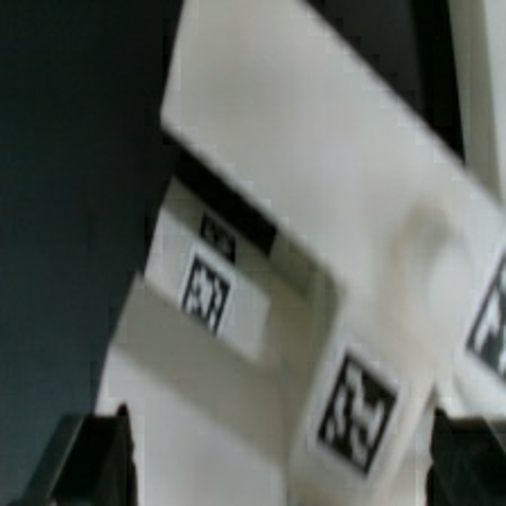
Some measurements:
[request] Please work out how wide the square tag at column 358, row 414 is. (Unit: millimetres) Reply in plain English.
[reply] From the image, the width of the square tag at column 358, row 414 is estimated at 19 millimetres.
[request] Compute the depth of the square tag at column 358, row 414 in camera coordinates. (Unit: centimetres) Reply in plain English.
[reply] The square tag at column 358, row 414 sits 11.3 centimetres from the camera.
